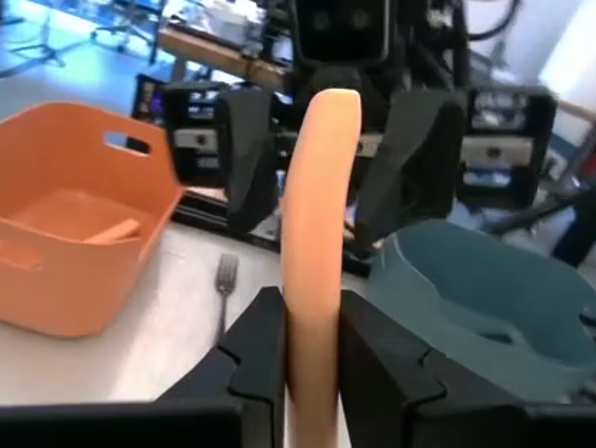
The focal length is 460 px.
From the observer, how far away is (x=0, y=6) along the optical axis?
4.007m

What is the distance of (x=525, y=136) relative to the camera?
0.222m

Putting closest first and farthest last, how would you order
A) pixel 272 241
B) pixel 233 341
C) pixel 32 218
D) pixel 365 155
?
pixel 233 341
pixel 365 155
pixel 32 218
pixel 272 241

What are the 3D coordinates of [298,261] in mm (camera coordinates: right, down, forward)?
(0, 7, 92)

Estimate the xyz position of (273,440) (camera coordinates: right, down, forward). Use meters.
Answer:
(-0.004, 0.032, 0.067)

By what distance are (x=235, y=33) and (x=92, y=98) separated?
66.31 inches

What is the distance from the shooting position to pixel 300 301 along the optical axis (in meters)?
0.091

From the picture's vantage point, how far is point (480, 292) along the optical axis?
0.678m

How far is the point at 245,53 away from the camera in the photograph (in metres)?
2.090

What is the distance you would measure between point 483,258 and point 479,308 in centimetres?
7.8

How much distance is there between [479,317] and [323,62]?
562 mm

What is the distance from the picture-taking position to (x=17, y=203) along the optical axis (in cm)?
50.3

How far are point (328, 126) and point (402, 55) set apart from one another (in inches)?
6.33

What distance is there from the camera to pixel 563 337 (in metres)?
0.615

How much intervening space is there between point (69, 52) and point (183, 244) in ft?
14.168

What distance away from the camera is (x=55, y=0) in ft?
13.470

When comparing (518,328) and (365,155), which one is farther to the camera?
(518,328)

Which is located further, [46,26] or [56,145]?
[46,26]

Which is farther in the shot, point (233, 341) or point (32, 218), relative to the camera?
point (32, 218)

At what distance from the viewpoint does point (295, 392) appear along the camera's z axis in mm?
92

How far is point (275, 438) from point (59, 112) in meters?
0.564

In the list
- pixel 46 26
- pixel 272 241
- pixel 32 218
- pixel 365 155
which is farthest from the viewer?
pixel 46 26

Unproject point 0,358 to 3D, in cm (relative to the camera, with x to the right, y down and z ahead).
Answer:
(-24.3, 11.0, 35.8)
